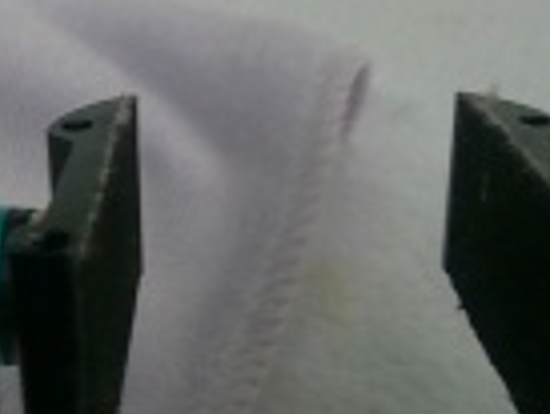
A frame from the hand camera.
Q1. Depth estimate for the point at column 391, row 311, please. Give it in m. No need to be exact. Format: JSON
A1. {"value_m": 0.13}

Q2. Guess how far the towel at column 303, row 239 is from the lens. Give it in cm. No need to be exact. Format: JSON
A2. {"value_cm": 14}

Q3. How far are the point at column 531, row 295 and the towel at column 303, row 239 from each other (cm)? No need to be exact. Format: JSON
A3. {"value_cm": 6}

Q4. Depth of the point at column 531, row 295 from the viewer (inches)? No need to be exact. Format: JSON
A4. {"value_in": 3}

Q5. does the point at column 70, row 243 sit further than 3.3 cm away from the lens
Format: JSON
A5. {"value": true}

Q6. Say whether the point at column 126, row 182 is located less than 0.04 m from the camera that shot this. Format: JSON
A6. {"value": false}

